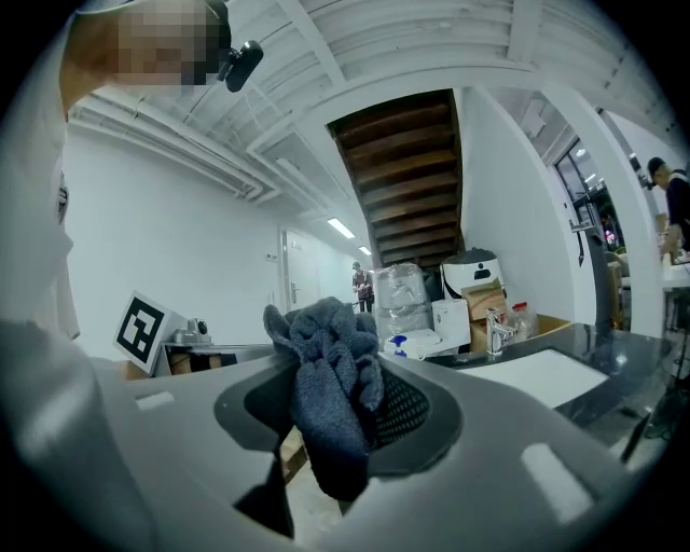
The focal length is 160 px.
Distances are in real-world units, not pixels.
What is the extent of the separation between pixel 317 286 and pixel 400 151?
2529 millimetres

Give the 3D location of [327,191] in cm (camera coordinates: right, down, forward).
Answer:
(-24.4, -128.7, 247.7)

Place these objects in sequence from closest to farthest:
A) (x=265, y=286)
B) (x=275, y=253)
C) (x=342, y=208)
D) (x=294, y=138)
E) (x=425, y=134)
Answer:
(x=425, y=134), (x=294, y=138), (x=265, y=286), (x=275, y=253), (x=342, y=208)

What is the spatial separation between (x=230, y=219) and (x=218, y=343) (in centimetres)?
140.0

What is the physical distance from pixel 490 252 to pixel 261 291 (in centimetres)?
255.8

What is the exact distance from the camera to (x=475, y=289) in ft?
3.439

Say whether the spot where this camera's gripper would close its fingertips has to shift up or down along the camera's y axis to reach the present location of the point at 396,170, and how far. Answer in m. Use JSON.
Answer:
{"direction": "up", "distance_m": 1.138}

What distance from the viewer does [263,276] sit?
80.15 inches

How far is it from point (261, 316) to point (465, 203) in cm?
300.1

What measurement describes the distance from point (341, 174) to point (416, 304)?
1.796 metres

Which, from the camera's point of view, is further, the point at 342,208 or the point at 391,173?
the point at 342,208

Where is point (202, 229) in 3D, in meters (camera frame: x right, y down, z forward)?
(-1.460, -0.435, 1.361)

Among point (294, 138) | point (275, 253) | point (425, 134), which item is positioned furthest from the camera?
point (275, 253)

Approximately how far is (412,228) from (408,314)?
121.5 cm

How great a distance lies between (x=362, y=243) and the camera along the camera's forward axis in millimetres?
4278

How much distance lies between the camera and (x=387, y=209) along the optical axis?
78.88 inches

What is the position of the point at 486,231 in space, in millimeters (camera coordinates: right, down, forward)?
(1545, -423, 1379)

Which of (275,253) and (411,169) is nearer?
(411,169)

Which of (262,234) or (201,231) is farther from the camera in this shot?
(262,234)

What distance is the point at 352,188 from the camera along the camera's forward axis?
87.41 inches

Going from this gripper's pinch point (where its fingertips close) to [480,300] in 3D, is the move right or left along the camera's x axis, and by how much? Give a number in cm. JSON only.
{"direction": "right", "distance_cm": 103.9}

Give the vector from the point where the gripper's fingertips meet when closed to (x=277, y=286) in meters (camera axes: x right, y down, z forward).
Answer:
(-0.916, 0.168, 2.119)

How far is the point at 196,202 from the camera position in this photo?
1305mm

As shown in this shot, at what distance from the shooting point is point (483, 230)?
1.448 metres

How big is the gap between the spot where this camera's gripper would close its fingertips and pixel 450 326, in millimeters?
1253

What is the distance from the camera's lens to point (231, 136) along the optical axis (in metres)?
1.201

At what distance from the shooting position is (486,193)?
3.917 ft
